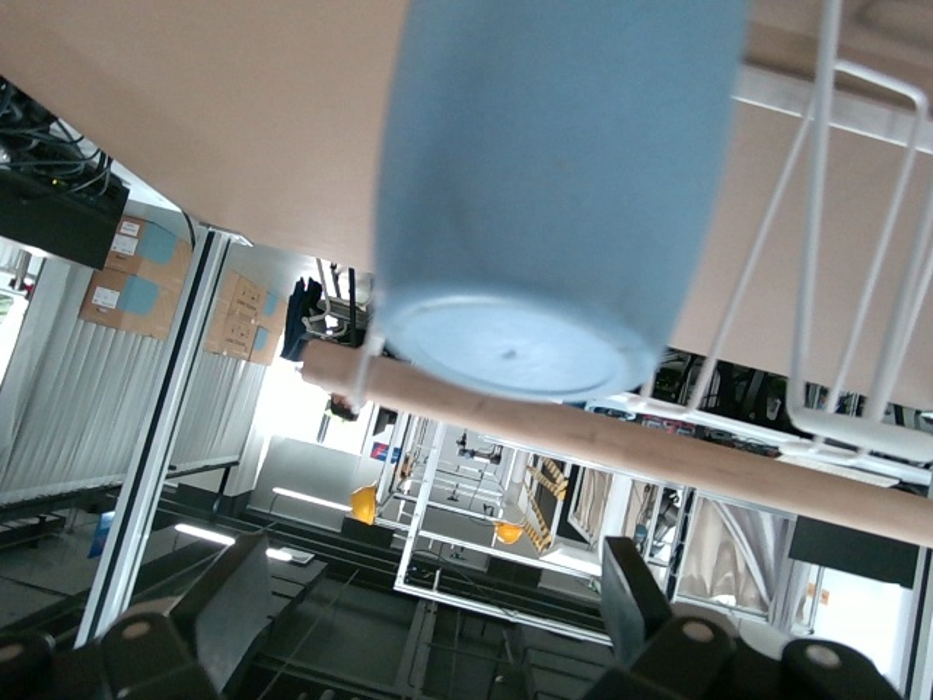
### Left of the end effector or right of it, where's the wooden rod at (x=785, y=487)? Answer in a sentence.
To bring the tool in line with the wooden rod at (x=785, y=487), nudge it right.

